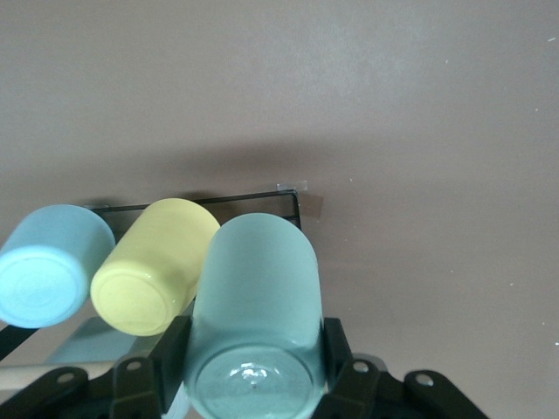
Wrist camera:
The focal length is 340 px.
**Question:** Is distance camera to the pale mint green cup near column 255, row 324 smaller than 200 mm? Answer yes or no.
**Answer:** yes

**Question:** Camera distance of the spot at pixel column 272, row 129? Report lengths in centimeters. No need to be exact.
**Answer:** about 33 cm

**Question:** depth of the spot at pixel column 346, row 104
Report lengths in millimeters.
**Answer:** about 318 mm

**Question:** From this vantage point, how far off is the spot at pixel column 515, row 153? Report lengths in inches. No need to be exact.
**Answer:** about 13 in

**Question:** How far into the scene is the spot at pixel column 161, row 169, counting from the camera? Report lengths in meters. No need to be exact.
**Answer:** about 0.35 m

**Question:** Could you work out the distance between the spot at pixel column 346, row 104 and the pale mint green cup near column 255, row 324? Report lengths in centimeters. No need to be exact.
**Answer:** about 25 cm

